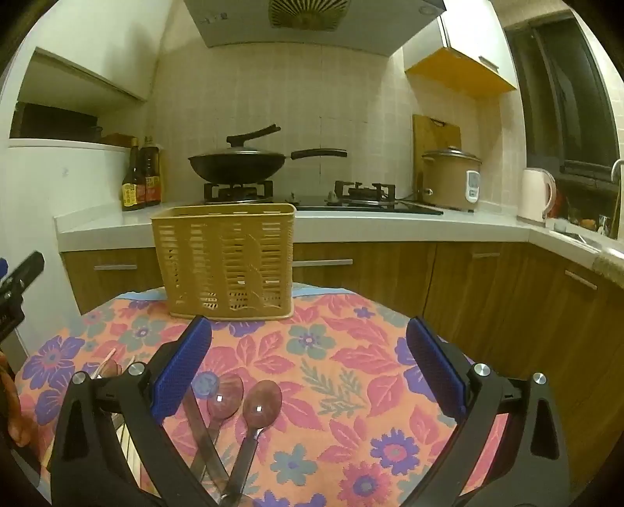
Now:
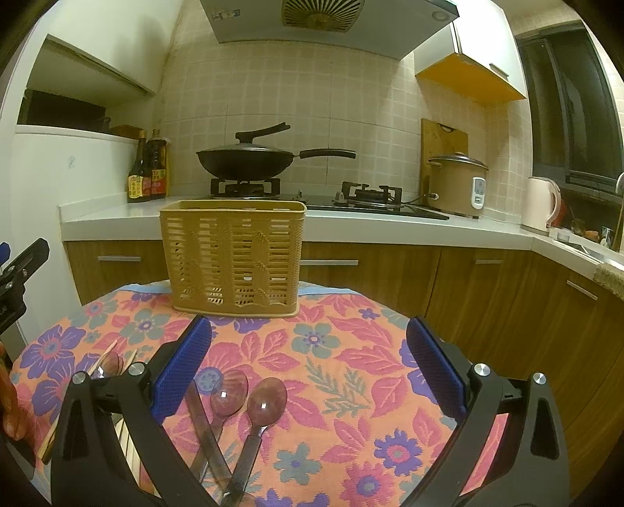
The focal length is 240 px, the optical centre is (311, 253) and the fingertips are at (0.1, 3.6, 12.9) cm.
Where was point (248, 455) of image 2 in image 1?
[244, 457]
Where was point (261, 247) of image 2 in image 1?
[253, 251]
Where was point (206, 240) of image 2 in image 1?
[198, 245]
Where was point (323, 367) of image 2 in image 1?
[318, 368]
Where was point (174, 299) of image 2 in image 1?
[170, 305]
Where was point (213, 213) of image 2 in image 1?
[204, 219]
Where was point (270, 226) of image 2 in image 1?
[261, 229]
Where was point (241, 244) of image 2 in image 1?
[233, 249]
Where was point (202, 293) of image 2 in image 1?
[197, 298]
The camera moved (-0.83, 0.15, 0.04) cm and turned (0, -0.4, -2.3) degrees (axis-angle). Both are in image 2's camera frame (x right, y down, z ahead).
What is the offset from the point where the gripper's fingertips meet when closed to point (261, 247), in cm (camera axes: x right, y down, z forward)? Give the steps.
Match in image 1: (253, 251)
Lens distortion: small
Corrected for the turn = (253, 251) rotated by (0, 0.4, 2.3) degrees = (255, 249)
Parallax in x = 255 - 261 = -6 px, too small to triangulate
Depth by eye: about 28.1 cm
Right of the camera = (x - centre x) * depth / focal length = (261 - 311) * 28.1 / 240 = -5.9 cm
Down from the camera = (y - centre y) * depth / focal length = (247 - 253) * 28.1 / 240 = -0.7 cm
From the fingertips = (right, down, depth) - fingertips = (-5.9, -0.7, 28.1) - (0.1, 3.6, 12.9) = (-6.0, -4.3, 15.2) cm
Is that point where the fingertips would close? no
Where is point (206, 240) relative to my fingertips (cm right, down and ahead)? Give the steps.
Match in image 1: (198, 245)
Lens distortion: small
Corrected for the turn = (198, 245) rotated by (0, 0.4, 2.3) degrees = (200, 241)
Parallax in x = 200 - 206 = -6 px, too small to triangulate
Depth by eye: about 26.8 cm
Right of the camera: about -12.6 cm
Down from the camera: about -1.7 cm
From the fingertips = (right, down, depth) - fingertips = (-12.6, -1.7, 26.8) - (0.1, 3.6, 12.9) = (-12.7, -5.3, 13.9) cm
Is that point where the fingertips would close? no
